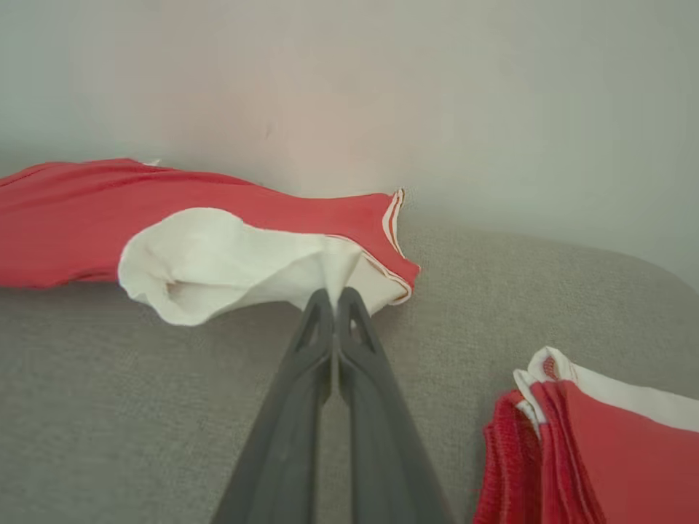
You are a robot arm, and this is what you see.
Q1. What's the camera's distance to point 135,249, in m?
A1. 0.139 m.

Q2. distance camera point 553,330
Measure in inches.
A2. 10.6 in.

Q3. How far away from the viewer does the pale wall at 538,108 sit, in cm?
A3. 38.8 cm.

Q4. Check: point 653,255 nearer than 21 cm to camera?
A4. No.

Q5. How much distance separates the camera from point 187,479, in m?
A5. 0.178 m.

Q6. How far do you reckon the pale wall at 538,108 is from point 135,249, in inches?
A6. 16.2 in.

